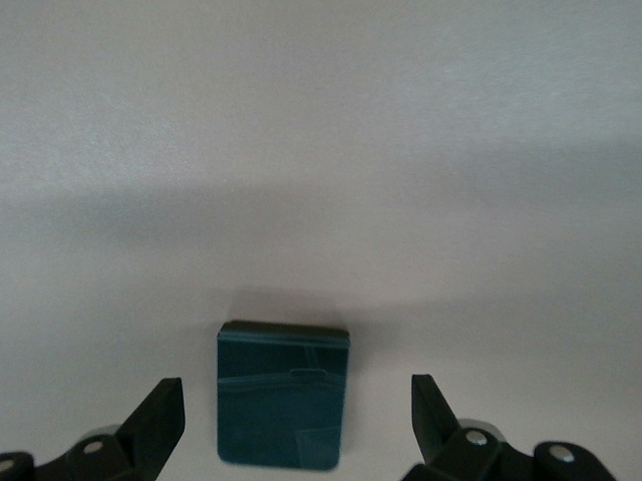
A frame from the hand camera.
how far apart the spot seen at column 283, row 396 and the spot at pixel column 56, row 321
[centimeters]

13.9cm

Can you tell how far the spot seen at column 283, row 396 is from the camera? [centimeters]

21.0cm

So is the spot at pixel column 65, row 35 further from the camera than 10cm, would you say?

yes

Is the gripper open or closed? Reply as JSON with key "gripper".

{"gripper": "open"}

Length of the straight line joining the spot at pixel column 379, row 414 and the spot at pixel column 65, row 35? [centimeters]

26.4cm

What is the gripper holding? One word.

Nothing

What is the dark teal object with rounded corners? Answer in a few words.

A flat, glossy, box-like object

